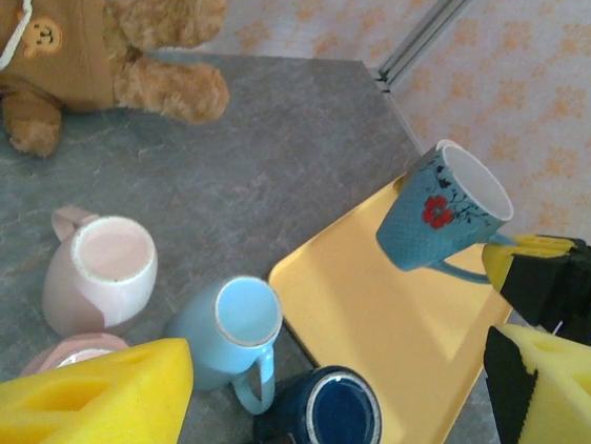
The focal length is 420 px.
Which way should the wrist shift in the image, right or left, to go from hovering above the dark blue mug seen at column 326, row 405 to hovering above the white mug seen at column 101, row 274? Answer in JSON. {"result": "left"}
If the gripper pulled the light blue mug seen at column 452, row 205 sideways toward itself, which way would the light blue mug seen at column 452, row 205 slide, right or left, from the camera's view? Answer in JSON. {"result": "left"}
Going by the picture, should the light blue mug seen at column 452, row 205 be shifted right or left to make it more off-centre? Answer in JSON. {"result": "right"}
If the dark blue mug seen at column 326, row 405 drifted to the right in the image and the white mug seen at column 101, row 274 didn't move, would the two get closer horizontally? Answer in JSON. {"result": "no"}
If you pan a magnifier upward starting at the photo's bottom edge, which of the light blue mug seen at column 452, row 205 or the white mug seen at column 101, row 274 does it pass over first? Answer in JSON. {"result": "the white mug"}
